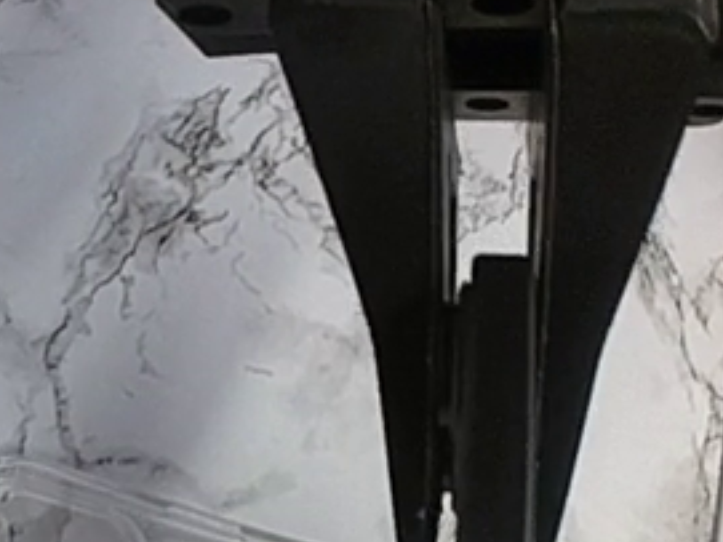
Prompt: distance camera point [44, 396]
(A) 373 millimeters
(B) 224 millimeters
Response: B

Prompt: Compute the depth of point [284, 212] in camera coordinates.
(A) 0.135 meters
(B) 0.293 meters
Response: B

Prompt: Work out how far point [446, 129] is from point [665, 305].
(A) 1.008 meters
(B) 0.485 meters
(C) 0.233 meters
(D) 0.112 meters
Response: C

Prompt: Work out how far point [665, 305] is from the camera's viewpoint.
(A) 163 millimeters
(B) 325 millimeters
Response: B

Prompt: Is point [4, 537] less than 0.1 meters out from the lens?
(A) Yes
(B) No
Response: B

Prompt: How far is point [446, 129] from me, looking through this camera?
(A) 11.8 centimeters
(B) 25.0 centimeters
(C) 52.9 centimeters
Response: A

